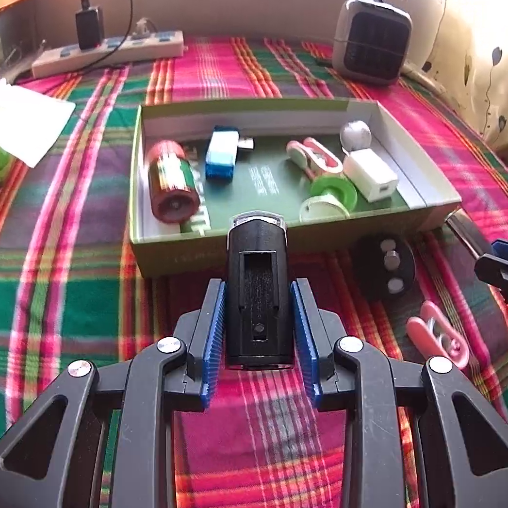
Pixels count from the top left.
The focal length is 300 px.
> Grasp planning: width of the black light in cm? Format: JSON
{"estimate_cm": 2.4}
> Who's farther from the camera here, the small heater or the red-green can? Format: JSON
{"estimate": "small heater"}
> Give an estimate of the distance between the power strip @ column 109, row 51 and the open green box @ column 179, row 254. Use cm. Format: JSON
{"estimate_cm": 38.3}
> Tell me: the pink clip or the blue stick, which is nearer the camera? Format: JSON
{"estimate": "pink clip"}
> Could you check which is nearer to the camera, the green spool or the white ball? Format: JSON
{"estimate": "green spool"}
